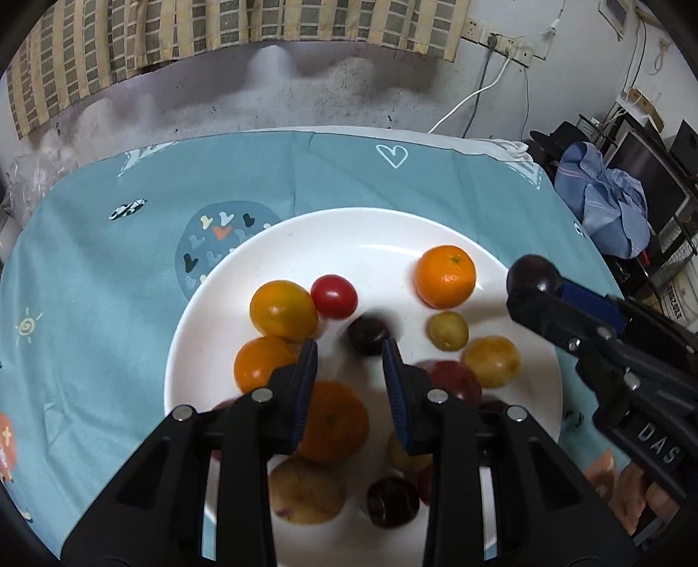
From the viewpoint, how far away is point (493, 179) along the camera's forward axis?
0.309 metres

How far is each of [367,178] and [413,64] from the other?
66.9 centimetres

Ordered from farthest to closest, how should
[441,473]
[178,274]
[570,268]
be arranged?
[570,268] > [178,274] > [441,473]

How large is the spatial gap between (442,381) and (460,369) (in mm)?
14

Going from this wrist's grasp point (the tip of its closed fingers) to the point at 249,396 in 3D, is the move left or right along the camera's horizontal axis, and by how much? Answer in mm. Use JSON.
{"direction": "left", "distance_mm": 32}

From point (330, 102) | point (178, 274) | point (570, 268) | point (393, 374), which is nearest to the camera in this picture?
point (393, 374)

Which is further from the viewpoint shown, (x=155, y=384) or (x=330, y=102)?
(x=330, y=102)

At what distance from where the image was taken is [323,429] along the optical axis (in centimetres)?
11.0

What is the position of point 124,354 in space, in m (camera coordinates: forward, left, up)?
(0.138, 0.163, -0.056)

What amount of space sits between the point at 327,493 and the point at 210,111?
0.901m

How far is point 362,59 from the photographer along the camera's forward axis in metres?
0.591

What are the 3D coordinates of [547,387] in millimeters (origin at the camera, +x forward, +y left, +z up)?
(142, -143, -79)

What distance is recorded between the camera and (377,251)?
20.7cm

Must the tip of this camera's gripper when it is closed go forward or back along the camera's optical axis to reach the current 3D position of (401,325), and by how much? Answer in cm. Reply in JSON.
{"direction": "forward", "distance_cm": 5.4}

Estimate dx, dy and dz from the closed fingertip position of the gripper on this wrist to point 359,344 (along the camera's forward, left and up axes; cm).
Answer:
(3.0, -0.7, -0.6)

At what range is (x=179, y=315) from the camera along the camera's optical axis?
0.537ft

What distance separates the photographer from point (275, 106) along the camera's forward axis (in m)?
0.675

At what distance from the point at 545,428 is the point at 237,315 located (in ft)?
0.735

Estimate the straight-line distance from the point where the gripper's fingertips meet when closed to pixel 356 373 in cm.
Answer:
4.1

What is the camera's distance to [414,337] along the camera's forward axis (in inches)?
7.07

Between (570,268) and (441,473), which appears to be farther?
(570,268)

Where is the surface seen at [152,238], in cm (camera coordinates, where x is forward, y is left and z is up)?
(19.2, 17.7, 3.5)

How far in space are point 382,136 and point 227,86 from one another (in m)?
0.581

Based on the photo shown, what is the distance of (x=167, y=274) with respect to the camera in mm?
177

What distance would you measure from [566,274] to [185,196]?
41.8cm

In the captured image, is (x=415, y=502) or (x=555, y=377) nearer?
(x=415, y=502)

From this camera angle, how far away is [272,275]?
0.181 meters
